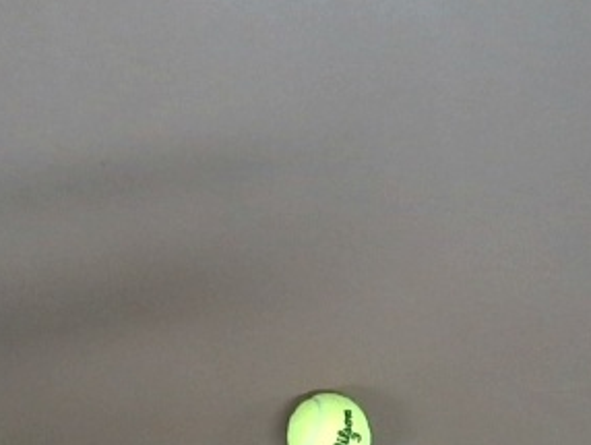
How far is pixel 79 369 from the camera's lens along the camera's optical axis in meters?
0.677

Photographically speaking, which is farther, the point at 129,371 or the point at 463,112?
the point at 129,371

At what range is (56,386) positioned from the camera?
68.0 cm

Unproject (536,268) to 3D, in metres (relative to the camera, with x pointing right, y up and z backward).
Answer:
(0.198, -0.037, -0.673)

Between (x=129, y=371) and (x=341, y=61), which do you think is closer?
(x=341, y=61)

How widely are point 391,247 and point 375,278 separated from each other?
3.0cm

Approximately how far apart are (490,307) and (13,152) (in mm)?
412

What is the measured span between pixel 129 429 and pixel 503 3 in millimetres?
468

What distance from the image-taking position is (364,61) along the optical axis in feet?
2.045

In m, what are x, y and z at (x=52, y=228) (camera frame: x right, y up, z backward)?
(-0.198, -0.005, -0.645)

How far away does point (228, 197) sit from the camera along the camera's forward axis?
646 millimetres

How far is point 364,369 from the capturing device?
0.689 m

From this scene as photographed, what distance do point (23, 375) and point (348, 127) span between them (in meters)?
0.344

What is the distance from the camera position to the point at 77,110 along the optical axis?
0.622 metres

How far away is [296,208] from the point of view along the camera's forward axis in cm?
65.1

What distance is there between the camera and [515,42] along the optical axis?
62.5 cm

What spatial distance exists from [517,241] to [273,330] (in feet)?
0.703

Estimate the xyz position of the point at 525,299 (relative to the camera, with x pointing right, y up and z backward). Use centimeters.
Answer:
(19.1, -6.3, -68.0)

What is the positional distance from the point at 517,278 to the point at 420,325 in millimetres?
89

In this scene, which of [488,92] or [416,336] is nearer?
[488,92]

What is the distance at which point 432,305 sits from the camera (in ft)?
2.222
